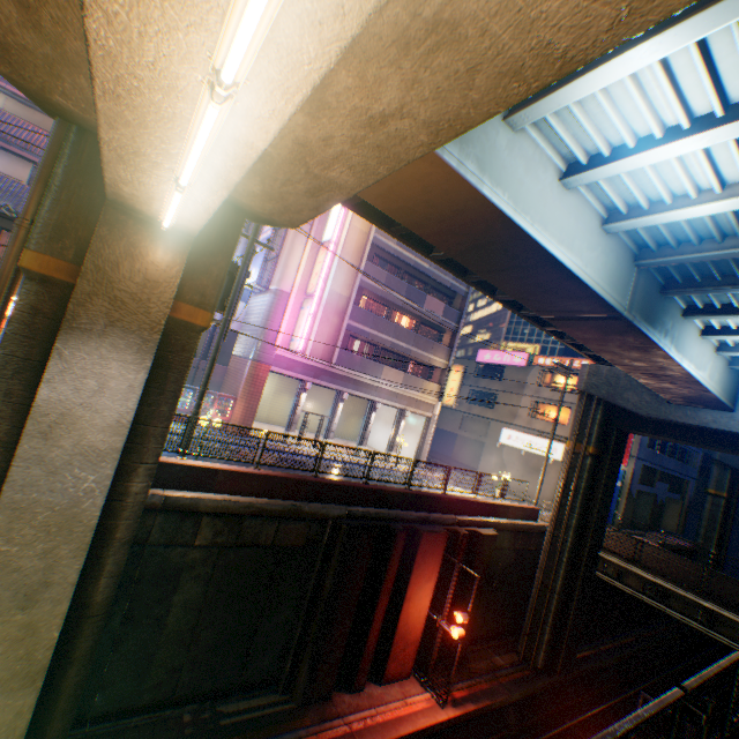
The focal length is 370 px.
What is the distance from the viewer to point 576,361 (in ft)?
105

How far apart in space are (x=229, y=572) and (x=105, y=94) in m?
11.9

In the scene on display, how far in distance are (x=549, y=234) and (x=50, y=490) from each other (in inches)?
402

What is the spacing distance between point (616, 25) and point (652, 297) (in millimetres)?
9223

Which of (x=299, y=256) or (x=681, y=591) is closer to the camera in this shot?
(x=681, y=591)

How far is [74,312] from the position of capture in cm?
661

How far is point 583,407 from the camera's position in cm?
1936

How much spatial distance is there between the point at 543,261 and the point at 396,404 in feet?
69.8

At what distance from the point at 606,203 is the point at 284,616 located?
1496 cm

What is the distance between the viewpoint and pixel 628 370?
13.2 m

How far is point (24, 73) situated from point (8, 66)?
174mm

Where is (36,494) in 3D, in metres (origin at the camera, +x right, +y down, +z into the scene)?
(-5.91, 2.22, 6.56)

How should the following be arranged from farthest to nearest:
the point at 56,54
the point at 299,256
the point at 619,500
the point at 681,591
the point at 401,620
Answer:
the point at 619,500 → the point at 299,256 → the point at 681,591 → the point at 401,620 → the point at 56,54

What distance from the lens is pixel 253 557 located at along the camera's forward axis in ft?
38.5

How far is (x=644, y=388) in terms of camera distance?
1709cm

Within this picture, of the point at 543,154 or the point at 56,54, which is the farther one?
the point at 543,154

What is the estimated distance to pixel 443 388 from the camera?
30.1 meters

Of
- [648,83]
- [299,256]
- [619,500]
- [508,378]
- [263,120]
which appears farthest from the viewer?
[508,378]

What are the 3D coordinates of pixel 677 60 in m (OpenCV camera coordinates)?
(3.89, -3.91, 4.67)

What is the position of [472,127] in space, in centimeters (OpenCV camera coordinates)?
(98, -229, 349)

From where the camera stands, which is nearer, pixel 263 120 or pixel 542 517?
pixel 263 120

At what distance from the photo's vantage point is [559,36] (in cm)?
252

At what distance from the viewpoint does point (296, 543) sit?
41.0 ft
